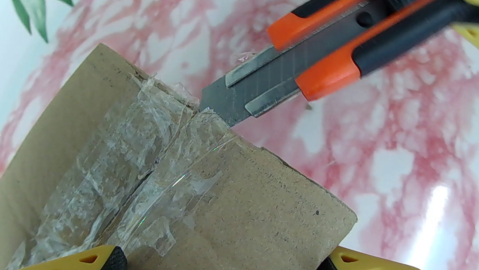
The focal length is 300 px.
hmm, the orange-and-black utility knife at 354,28... left of my hand or right? Format: JSON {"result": "right"}
Where does the brown cardboard box at 221,231 sit laterally compared with the fingertips (cm)? Format: JSON Positive means right. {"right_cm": 0.6}
Using the camera on the wrist, should the hand be nudged up or down to point right at the brown cardboard box at 221,231? Format: JSON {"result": "up"}
Along the approach axis only, how far from the fingertips to the orange-and-black utility knife at 354,28 (cm)? Format: JSON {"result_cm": 3.3}
